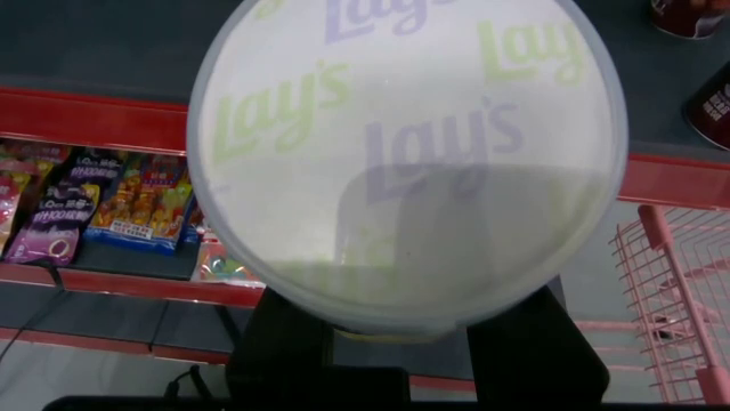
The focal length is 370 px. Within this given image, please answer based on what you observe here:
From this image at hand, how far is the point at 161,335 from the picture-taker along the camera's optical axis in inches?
38.64

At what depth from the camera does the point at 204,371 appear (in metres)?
1.035

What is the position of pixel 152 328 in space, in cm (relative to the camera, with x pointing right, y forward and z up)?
(-55.4, 98.8, -32.3)

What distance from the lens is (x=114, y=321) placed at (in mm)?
990

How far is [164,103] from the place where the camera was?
0.278m

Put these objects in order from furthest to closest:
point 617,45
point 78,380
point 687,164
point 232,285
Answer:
point 78,380, point 232,285, point 617,45, point 687,164

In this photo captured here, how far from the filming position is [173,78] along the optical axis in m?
0.289

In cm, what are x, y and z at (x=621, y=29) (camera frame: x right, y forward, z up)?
(25.5, 36.5, 17.4)

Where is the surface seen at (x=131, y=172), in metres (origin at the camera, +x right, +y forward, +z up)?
(-0.435, 0.705, 0.062)

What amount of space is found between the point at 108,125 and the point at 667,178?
1.406ft

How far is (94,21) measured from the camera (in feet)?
1.068

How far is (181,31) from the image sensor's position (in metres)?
0.323

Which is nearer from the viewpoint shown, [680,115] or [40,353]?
[680,115]

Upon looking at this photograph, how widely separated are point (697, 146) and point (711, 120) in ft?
0.070

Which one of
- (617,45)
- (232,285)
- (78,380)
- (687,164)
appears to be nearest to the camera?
(687,164)

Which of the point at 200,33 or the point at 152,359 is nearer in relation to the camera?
the point at 200,33

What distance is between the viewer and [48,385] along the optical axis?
3.271 ft

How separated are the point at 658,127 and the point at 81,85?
1.458 feet

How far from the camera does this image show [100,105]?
0.907 ft

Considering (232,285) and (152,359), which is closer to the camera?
(232,285)

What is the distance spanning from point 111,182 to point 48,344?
647 millimetres

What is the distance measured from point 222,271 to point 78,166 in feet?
1.275

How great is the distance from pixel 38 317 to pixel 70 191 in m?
0.518
